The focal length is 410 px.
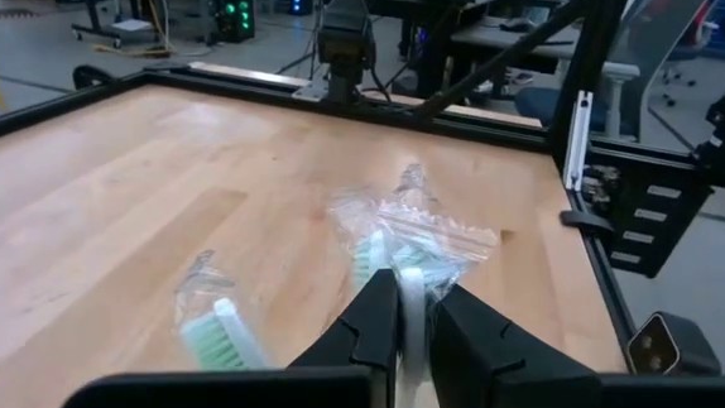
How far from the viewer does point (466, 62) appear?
1.205 meters

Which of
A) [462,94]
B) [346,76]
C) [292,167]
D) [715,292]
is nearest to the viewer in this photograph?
[292,167]

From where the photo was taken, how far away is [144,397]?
3.6 cm

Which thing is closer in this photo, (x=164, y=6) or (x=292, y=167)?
(x=292, y=167)

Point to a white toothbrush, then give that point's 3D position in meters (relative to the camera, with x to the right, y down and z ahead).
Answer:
(413, 316), at (0.012, 0.026, 0.093)

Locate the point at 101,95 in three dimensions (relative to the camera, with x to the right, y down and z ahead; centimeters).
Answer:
(-41.8, -17.4, 66.4)

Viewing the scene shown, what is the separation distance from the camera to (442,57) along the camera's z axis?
1.209 meters

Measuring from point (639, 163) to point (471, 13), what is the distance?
2.861 ft

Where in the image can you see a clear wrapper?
[406,235]

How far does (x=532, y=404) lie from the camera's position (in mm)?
47

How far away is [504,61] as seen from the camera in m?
0.597

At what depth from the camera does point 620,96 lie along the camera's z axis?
1.698 meters

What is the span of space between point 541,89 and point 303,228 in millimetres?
2113

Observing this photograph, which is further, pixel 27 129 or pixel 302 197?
pixel 27 129

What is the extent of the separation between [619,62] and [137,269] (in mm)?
2036

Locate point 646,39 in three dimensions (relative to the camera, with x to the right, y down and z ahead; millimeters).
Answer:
(1171, -678, 1660)

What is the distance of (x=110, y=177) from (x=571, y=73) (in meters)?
0.623

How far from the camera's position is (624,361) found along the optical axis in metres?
0.306

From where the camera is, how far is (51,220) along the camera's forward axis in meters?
0.393
